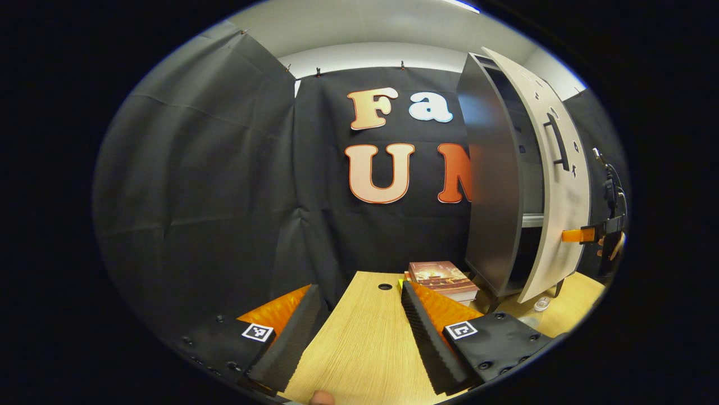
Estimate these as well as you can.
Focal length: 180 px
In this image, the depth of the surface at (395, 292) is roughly 590 mm.
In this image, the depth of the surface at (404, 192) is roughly 797 mm.
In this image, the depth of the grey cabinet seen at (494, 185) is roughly 416 mm.
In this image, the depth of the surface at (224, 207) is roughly 473 mm.
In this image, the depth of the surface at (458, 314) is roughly 77 mm.
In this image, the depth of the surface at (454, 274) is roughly 482 mm.
